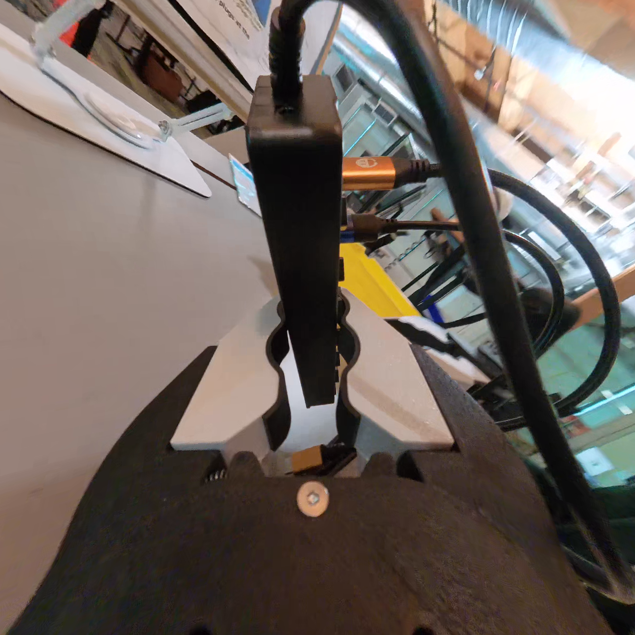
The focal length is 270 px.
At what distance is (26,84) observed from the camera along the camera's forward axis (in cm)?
24.9

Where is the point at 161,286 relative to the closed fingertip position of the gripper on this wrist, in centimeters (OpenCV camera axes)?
(-12.6, -1.1, 6.4)

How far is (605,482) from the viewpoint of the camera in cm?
317.1

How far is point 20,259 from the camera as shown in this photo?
149mm

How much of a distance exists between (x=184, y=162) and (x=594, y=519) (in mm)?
530

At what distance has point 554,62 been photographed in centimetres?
204.7

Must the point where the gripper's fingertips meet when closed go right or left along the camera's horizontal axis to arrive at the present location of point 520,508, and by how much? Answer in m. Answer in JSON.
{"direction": "right", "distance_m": 0.040}

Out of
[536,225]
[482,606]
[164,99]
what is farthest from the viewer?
[536,225]

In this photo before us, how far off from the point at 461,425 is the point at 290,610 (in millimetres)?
52

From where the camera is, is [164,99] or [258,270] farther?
[164,99]

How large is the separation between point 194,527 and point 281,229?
0.066 metres

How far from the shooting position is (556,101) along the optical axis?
3.323m

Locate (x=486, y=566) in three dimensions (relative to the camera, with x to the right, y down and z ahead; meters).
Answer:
(0.027, 0.039, 0.042)

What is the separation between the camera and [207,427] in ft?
0.219

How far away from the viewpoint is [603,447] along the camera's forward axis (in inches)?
130.94

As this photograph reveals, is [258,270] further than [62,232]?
Yes

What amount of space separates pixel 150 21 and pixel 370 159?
0.285 m

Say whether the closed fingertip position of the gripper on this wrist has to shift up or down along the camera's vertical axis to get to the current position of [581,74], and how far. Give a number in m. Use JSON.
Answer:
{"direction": "up", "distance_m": 1.765}

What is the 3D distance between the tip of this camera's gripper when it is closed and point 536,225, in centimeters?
583.2

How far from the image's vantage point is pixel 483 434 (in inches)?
2.60

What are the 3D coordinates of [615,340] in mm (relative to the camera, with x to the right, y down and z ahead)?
(142, 11, 127)

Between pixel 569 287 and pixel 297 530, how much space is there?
5.385 meters

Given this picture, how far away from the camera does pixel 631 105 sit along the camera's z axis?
1.833m

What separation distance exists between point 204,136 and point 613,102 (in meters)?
4.126

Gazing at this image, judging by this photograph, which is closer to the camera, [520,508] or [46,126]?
[520,508]

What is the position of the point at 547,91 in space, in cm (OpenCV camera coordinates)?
(286.7, -281.3, 332.0)

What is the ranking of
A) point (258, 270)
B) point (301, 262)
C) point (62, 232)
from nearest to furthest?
point (301, 262) < point (62, 232) < point (258, 270)
